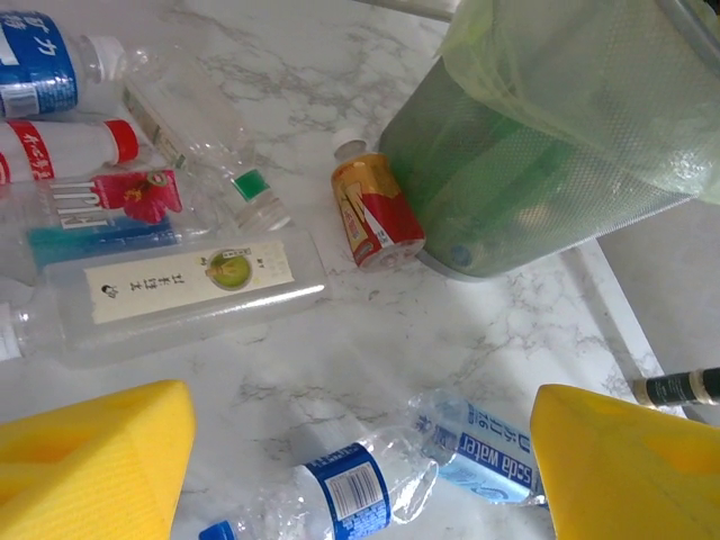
What's the length of the vector from the surface at x=699, y=122 to the surface at x=656, y=407?
1) 440 millimetres
2) 243 millimetres
3) 134 millimetres
1)
What's the z-distance of the surface at x=677, y=308 from the camera?
1) 347 millimetres
2) 628 millimetres
3) 1136 millimetres
4) 192 millimetres
2)
Estimate how far from the lens the surface at x=104, y=384 is.
1) 611 millimetres
2) 1339 millimetres
3) 279 millimetres
3)
Estimate the distance between the camera and the surface at x=600, y=108.
1) 135 millimetres
2) 263 millimetres
3) 511 millimetres
2)
